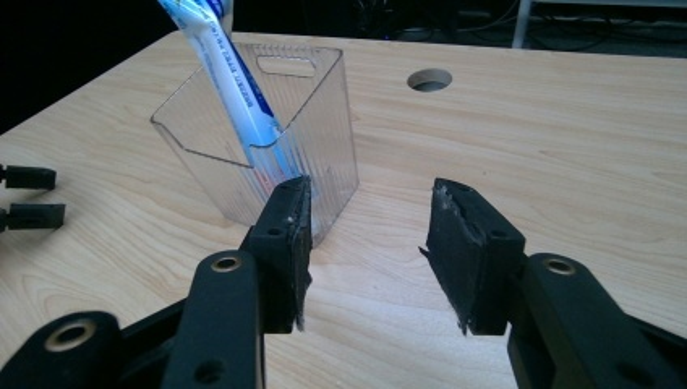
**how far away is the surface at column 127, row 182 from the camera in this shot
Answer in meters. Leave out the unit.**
0.372

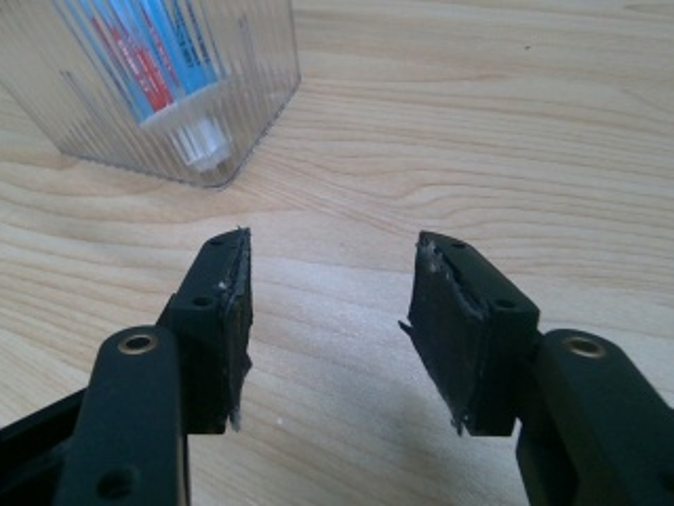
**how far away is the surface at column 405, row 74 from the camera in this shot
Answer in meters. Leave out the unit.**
0.212

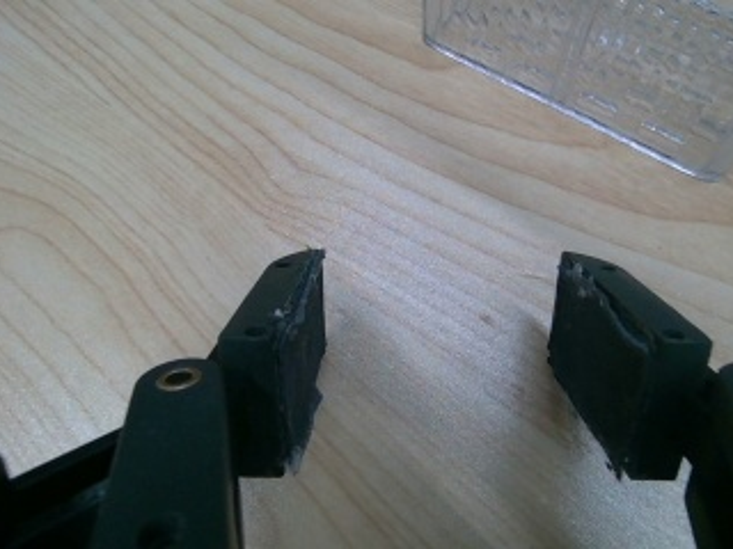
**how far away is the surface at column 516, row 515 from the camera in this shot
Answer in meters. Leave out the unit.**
0.090

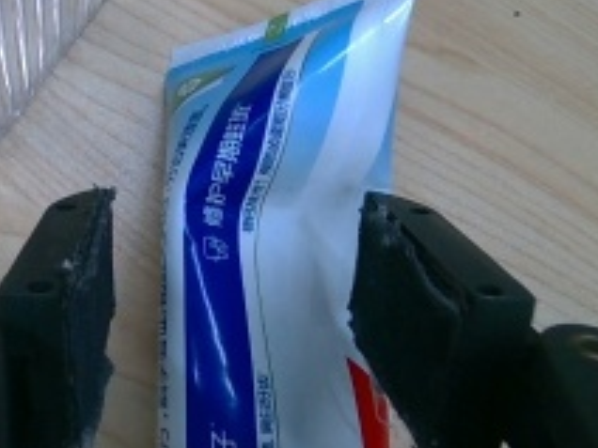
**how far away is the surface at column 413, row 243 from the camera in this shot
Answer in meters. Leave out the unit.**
0.089

